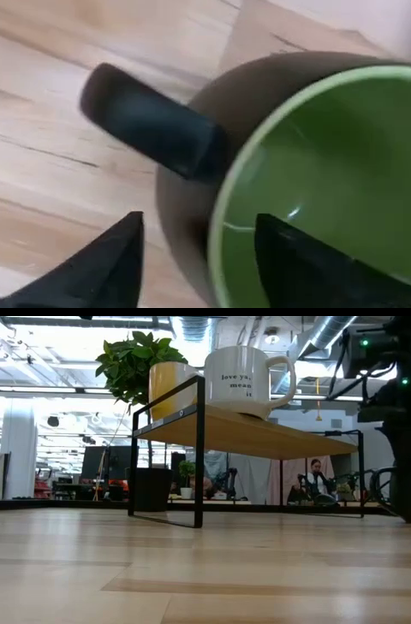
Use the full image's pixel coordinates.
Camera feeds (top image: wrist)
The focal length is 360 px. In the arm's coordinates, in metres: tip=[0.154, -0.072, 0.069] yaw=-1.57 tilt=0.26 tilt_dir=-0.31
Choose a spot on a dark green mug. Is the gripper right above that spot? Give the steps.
Dark green mug: pixel (341, 188)
Spot straight below the gripper: (203, 227)
Offset right in the picture ≈ 0.073 m
Offset up in the picture ≈ 0.003 m
Picture right, in the arm's axes = (cos(yaw), sin(yaw)) = (cos(-1.57), sin(-1.57)) = (0.001, -1.000)
Picture up, in the arm's axes = (-sin(yaw), cos(yaw)) = (1.000, 0.001)
Move = offset right × picture right + offset up × picture up = 0.073 × (0.001, -1.000) + 0.003 × (1.000, 0.001) = (0.003, -0.073) m
Target = tip + move = (0.154, -0.072) + (0.003, -0.073) = (0.157, -0.145) m
Length of the move = √(0.003² + (-0.073)²) = 0.073 m
Lined up (within 0.02 m)? 0.073 ≥ 0.02, so no
